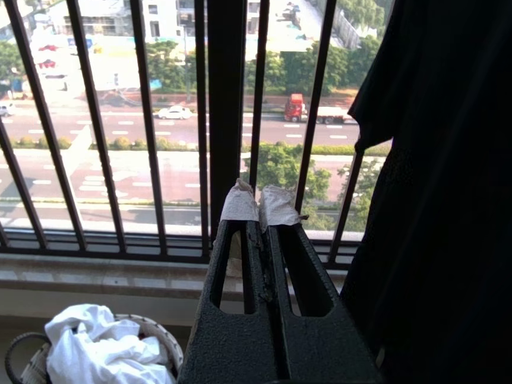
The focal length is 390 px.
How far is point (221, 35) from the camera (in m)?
0.809
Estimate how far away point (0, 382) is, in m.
1.242
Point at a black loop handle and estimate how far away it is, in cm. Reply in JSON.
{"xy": [31, 335], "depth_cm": 93.2}
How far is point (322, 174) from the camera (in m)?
1.049
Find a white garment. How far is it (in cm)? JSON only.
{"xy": [110, 375], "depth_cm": 83.1}
